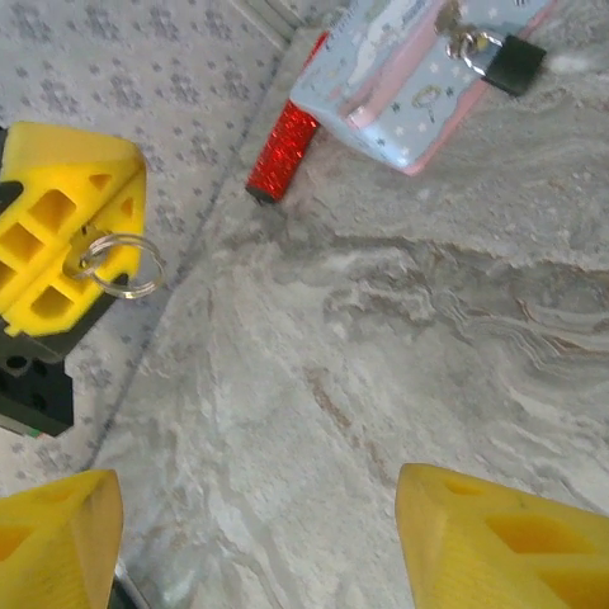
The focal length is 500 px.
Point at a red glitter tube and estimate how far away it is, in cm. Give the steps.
Position in the image: (291, 136)
Endpoints: (263, 146), (299, 164)
Span in pixels = sqrt((299 - 263)**2 + (164 - 146)**2) = 40 px
Physical span ~ 4.1 cm
Distance from the camera = focal length * physical span / span in pixels = 500 * 4.1 / 40 = 51.2 cm
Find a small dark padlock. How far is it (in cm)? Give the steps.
Position in the image: (515, 64)
Endpoints: (488, 82), (512, 36)
Span in pixels = sqrt((512 - 488)**2 + (82 - 36)**2) = 52 px
Physical span ~ 3.4 cm
Distance from the camera = focal length * physical span / span in pixels = 500 * 3.4 / 52 = 32.7 cm
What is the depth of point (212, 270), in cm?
58.0
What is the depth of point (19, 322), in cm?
14.6
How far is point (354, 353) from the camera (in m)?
0.34
